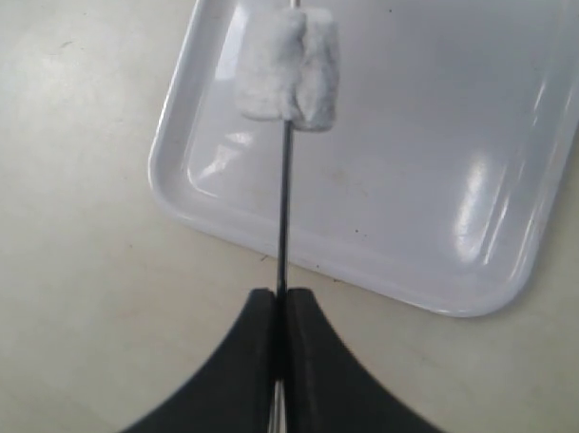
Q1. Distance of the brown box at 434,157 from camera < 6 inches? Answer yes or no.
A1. not found

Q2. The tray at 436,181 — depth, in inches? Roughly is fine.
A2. 9 inches

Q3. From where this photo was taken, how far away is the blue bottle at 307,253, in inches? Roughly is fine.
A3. not in this picture

